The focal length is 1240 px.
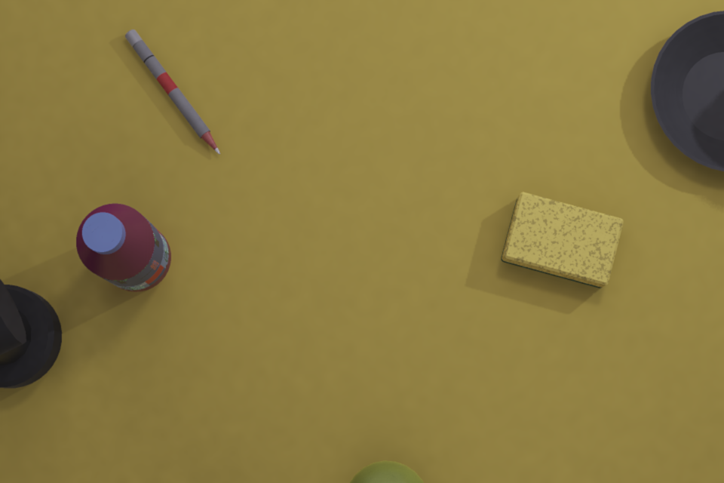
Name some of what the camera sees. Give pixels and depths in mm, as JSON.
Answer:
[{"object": "sponge", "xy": [562, 240], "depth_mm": 1042}]

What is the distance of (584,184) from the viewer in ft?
3.531

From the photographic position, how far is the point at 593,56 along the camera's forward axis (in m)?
1.093

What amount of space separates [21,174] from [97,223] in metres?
0.186

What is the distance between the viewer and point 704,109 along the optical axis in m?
1.082

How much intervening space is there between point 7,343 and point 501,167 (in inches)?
17.34

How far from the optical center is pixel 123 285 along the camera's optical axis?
101.4 centimetres

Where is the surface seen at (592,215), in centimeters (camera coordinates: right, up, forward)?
(19.4, 2.2, 104.5)

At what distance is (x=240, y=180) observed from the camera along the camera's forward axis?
1.077 m

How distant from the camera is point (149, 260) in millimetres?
981

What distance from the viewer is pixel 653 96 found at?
106.5 cm

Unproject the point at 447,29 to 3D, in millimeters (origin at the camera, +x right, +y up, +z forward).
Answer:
(76, 188, 1097)

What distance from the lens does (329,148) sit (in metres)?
1.082

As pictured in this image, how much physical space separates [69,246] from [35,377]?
116 millimetres

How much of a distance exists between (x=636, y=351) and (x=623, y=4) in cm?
30.7
